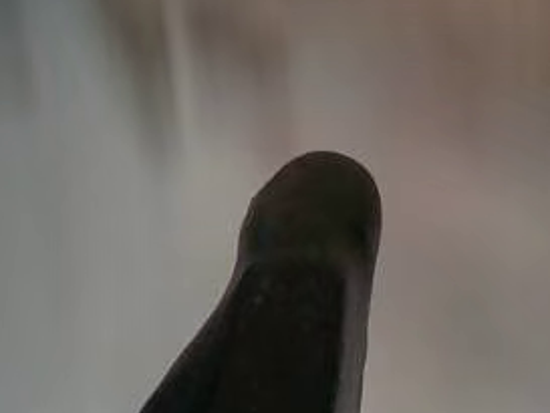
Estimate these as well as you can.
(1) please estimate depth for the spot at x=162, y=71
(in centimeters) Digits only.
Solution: 89.2
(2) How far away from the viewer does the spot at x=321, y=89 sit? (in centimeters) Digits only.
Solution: 84.3
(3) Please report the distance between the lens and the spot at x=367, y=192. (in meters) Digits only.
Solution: 0.102
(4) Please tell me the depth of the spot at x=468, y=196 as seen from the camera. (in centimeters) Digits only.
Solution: 77.6
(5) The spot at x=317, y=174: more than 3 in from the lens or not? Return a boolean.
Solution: true
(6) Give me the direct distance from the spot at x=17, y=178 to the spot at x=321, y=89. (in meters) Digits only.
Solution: 0.323
